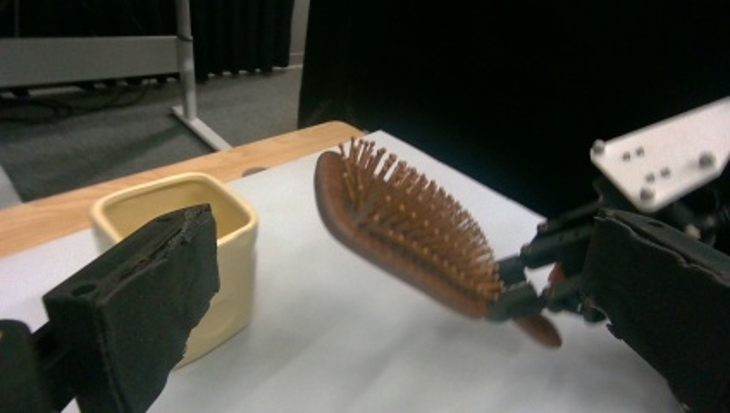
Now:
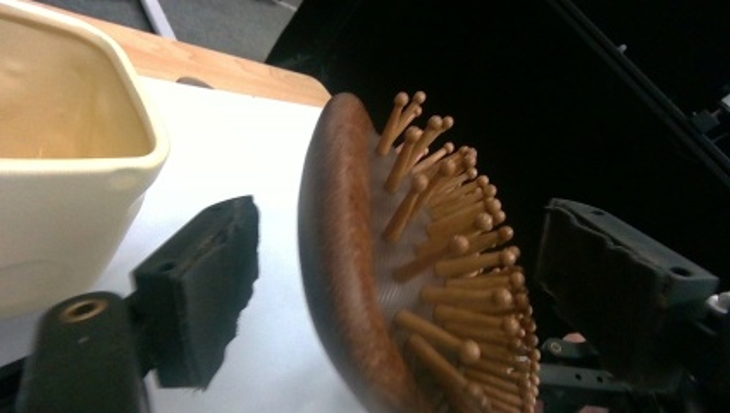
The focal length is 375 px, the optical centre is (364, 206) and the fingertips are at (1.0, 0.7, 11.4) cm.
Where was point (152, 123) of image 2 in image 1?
[243, 205]
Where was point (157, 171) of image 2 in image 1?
[256, 228]
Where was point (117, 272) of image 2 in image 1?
[264, 300]
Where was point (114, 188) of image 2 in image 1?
[240, 246]
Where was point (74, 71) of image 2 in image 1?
[195, 199]
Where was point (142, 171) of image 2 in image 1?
[249, 231]
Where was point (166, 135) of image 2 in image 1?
[252, 208]
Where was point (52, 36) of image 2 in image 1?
[178, 188]
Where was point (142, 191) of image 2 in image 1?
[254, 242]
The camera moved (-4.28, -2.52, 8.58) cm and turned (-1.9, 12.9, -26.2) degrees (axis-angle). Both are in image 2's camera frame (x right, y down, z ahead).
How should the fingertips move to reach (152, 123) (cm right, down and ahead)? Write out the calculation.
In image 1: (243, 205)
Lens distortion: small, but the shift is too small to rely on once the turn is undone
Estimated depth ≈ 14.3 cm
Right of the camera = (x - centre x) × depth / focal length = (152 - 364) × 14.3 / 375 = -8.1 cm
Down from the camera = (y - centre y) × depth / focal length = (123 - 206) × 14.3 / 375 = -3.2 cm
Offset = (right, down, depth) - fingertips = (-8.1, -3.2, 14.3) - (1.0, 0.7, 11.4) = (-9.1, -3.9, 2.9) cm
Between the fingers? no
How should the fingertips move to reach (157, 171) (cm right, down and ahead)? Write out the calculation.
In image 1: (256, 228)
Lens distortion: small
With the camera's turn undone = (256, 228) rotated by (1.9, -12.9, 26.2) degrees = (164, 142)
Disparity in y = 142 - 171 = -29 px
Pixels from centre = 142 - 206 = -64 px
Depth = (focal length × move down - pixels from centre × move ahead) / disparity = (375 × (-2.52) - (-64) × 8.58) / (-29) = (-945 - (-549.12)) / (-29) = -395.88 / (-29) = 13.7 cm
Right of the camera = (x - centre x) × depth / focal length = (157 - 364) × 13.7 / 375 = -7.6 cm
Down from the camera = (y - centre y) × depth / focal length = (171 - 206) × 13.7 / 375 = -1.3 cm
Offset = (right, down, depth) - fingertips = (-7.6, -1.3, 13.7) - (1.0, 0.7, 11.4) = (-8.6, -2.0, 2.3) cm
Between the fingers? no
